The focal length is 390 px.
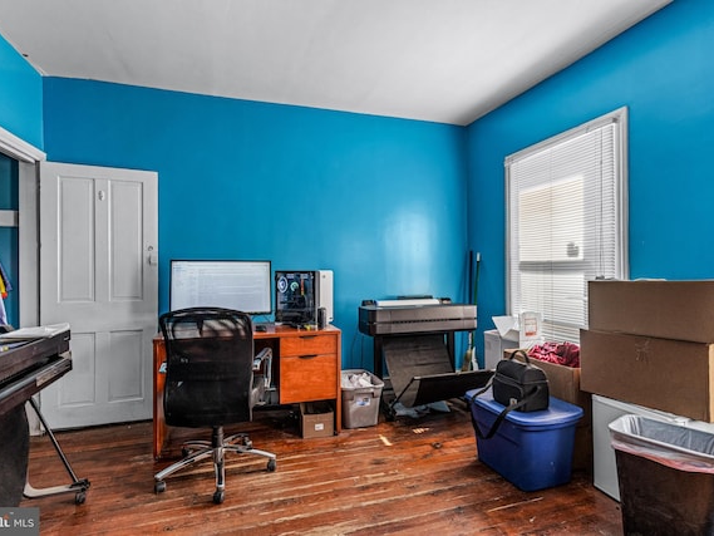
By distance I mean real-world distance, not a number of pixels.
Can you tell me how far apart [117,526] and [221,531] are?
510mm

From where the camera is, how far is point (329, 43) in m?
2.65

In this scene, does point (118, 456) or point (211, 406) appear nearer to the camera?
point (211, 406)

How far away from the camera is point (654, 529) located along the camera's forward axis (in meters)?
1.62

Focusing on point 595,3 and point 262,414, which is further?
point 262,414

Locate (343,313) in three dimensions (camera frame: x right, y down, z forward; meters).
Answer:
(-0.14, 0.44, 3.79)

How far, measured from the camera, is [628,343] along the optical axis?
1993mm

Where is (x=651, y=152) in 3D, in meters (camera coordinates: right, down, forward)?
(1.80, -0.71, 2.41)

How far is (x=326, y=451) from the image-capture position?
2.67 meters

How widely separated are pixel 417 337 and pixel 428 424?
81cm

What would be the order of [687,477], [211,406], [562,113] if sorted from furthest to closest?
[562,113] > [211,406] > [687,477]

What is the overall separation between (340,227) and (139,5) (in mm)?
2189

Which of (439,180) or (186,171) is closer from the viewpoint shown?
(186,171)

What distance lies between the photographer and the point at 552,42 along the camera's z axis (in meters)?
2.66

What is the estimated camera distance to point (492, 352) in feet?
11.1

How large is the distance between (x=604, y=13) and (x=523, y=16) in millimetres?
469

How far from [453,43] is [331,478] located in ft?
9.51

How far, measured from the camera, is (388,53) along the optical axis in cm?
278

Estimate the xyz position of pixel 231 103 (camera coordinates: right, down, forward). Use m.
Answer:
(-1.12, -1.46, 3.47)

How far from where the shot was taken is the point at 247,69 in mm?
2981

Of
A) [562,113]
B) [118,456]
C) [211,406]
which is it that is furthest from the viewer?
[562,113]

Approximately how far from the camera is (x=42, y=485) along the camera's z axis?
222 centimetres

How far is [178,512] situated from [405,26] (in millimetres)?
3059
